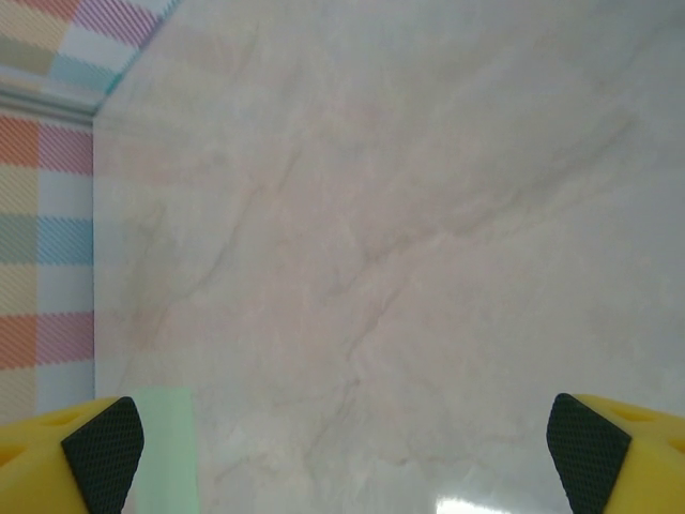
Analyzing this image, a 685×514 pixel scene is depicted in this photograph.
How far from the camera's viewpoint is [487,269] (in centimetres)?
21.2

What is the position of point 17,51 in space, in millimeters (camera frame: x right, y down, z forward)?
(-476, -308, 621)

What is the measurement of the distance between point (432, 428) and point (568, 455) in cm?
15.8

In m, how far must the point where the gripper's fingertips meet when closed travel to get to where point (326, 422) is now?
0.219

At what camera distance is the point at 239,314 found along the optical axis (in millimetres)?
383

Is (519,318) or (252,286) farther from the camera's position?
(252,286)

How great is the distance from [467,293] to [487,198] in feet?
0.165

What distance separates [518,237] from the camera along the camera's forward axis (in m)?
0.201

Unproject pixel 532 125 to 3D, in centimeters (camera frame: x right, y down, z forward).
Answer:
(9.2, -6.3, 19.8)

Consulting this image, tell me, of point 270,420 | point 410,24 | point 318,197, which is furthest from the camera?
point 270,420

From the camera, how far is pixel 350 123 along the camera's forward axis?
0.285 metres

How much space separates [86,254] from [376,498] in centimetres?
73.2

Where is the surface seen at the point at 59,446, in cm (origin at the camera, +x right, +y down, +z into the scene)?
(-4.6, 3.1, 6.9)

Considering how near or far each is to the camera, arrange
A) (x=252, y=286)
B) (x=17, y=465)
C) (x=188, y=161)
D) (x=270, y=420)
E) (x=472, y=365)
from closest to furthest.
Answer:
(x=17, y=465)
(x=472, y=365)
(x=270, y=420)
(x=252, y=286)
(x=188, y=161)

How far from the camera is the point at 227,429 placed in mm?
395

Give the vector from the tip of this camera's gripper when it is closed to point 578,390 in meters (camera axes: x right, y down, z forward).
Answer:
(0.103, 0.022, 0.088)

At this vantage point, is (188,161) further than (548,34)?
Yes

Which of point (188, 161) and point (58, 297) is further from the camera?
point (58, 297)

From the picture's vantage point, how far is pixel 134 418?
0.091m

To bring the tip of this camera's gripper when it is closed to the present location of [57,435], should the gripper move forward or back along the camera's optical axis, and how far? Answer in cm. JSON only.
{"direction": "back", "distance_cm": 2.1}

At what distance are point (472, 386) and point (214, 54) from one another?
1.311 feet

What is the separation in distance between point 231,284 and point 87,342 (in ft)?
1.739

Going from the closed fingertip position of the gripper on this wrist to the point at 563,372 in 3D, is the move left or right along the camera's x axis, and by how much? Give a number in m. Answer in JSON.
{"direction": "right", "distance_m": 0.099}

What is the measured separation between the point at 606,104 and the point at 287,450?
1.000ft

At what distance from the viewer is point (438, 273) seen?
23.3 cm

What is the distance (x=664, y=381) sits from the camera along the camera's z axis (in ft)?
0.525

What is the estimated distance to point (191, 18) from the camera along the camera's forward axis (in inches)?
18.68
